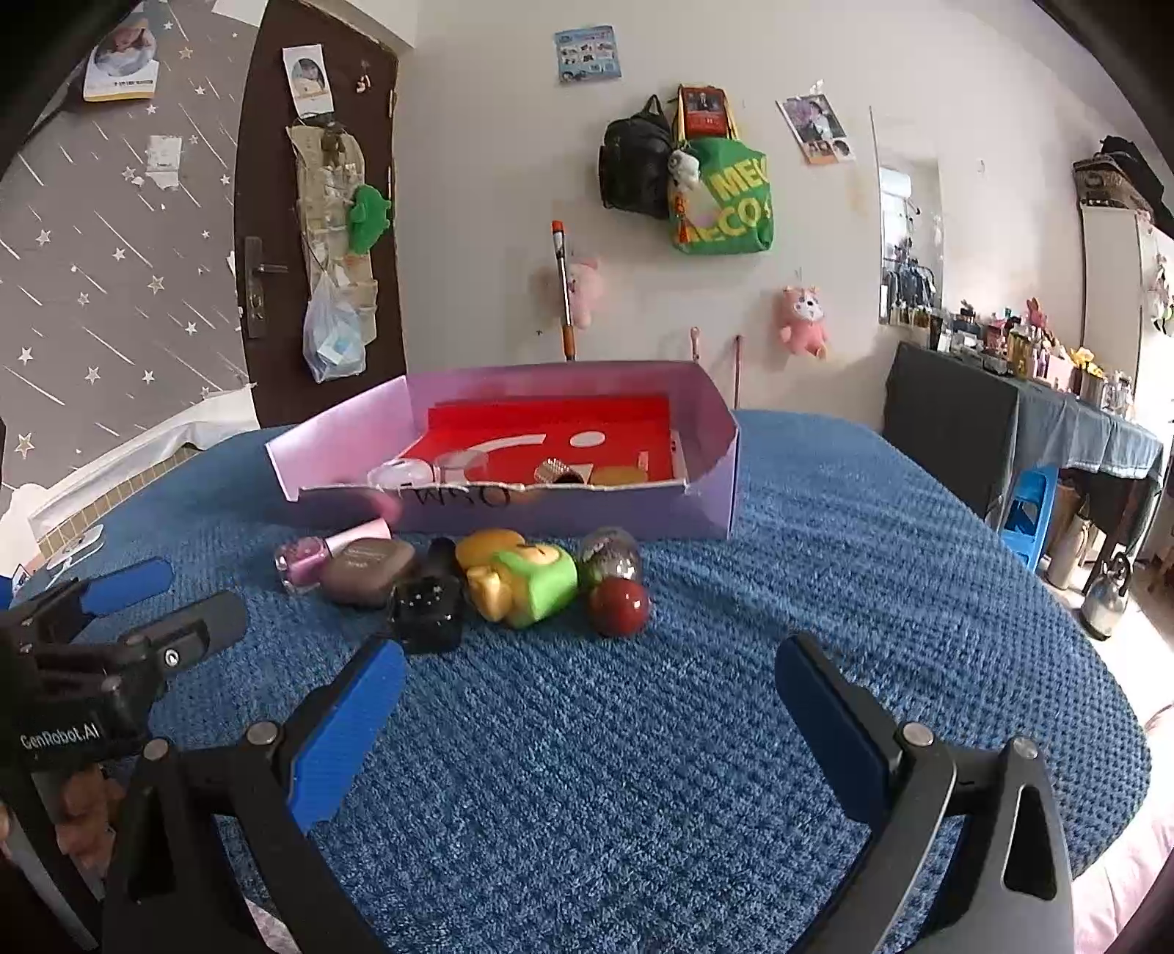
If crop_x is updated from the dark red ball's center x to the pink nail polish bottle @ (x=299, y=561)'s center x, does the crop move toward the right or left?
left
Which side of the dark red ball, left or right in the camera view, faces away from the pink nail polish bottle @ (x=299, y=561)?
right
